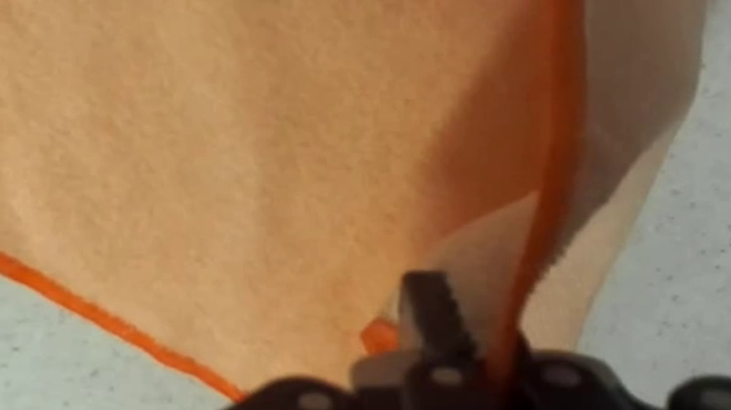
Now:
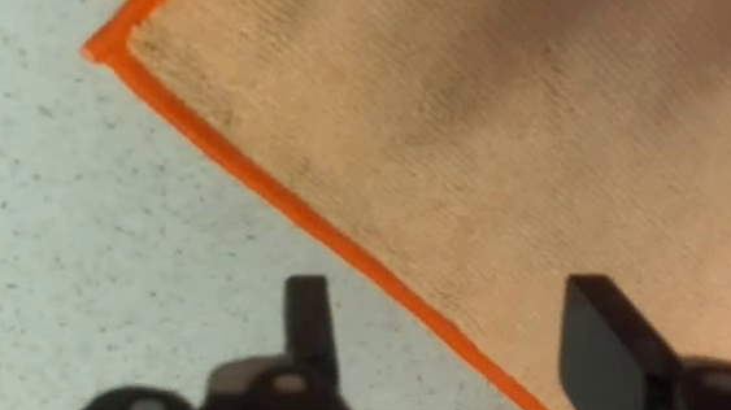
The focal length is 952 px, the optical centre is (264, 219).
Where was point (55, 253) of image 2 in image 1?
out of view
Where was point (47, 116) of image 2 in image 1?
out of view
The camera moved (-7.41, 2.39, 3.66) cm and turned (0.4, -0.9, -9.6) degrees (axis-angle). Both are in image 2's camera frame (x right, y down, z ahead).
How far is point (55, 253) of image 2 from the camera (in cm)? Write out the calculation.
Match in image 1: out of view, so can't triangulate
Depth by eye ≈ 25.8 cm
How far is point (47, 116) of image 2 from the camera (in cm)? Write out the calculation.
Match in image 1: out of view, so can't triangulate
Depth by eye ≈ 23.6 cm
